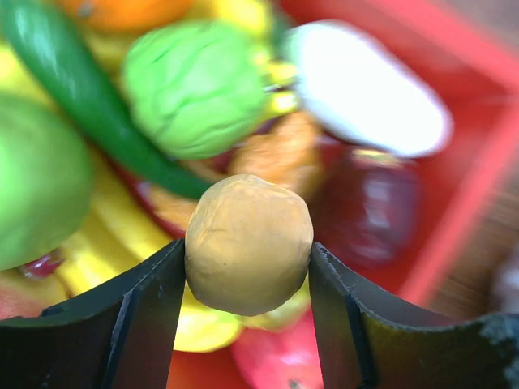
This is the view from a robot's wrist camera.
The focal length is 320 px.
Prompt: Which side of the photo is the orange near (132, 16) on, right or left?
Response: left

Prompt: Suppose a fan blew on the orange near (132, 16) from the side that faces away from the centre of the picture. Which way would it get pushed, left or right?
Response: right

